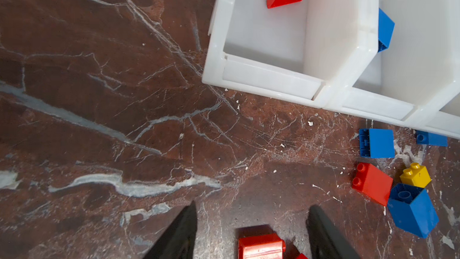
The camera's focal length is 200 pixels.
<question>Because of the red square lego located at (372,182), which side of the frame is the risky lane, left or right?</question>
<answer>right</answer>
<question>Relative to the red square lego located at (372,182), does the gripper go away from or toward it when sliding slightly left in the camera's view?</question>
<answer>away from</answer>
